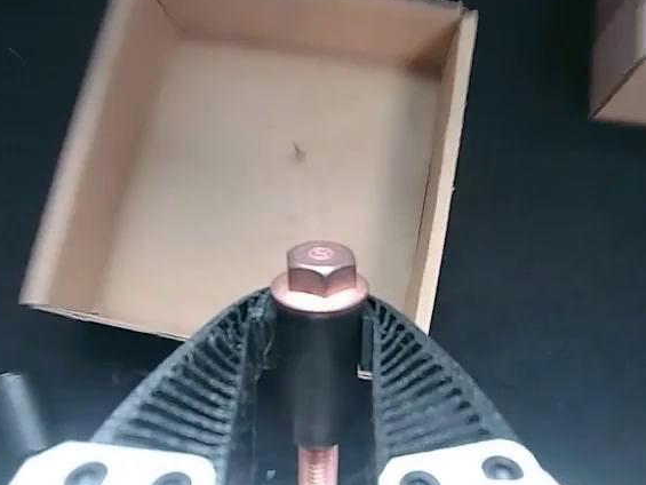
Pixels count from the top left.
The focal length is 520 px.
Operator: Quick check: how far is the sleeved bolt located at (320, 334) from the cardboard box located at (252, 184)?
A: 48.5 cm B: 89.7 cm C: 26.2 cm D: 14.2 cm
Robot: D
Operator: Find the distance between the cardboard box located at (252, 184) and the camera.
A: 39.1 cm B: 15.2 cm C: 24.4 cm D: 9.4 cm
Robot: C
Operator: Which is nearer in depth, the spot at (463, 455) or the spot at (280, 323)?
A: the spot at (463, 455) B: the spot at (280, 323)
Robot: A
Operator: What distance separates the spot at (463, 92) from the spot at (463, 455)?
A: 16.5 cm B: 26.2 cm C: 41.4 cm D: 65.4 cm
Robot: A
Operator: Is the spot at (137, 20) or the sleeved bolt located at (320, 334) the nearer one?
A: the sleeved bolt located at (320, 334) B: the spot at (137, 20)
Robot: A
Operator: Depth comparison between the spot at (463, 92) and the spot at (152, 56): which is farther?
A: the spot at (463, 92) B: the spot at (152, 56)
Robot: B
Operator: Estimate the true distance between the spot at (574, 239) and the spot at (248, 283).
A: 15.0 cm B: 6.3 cm C: 9.7 cm
Robot: A
Operator: From the camera, how far is the spot at (574, 239)?
A: 47.1 cm B: 23.9 cm
Robot: B
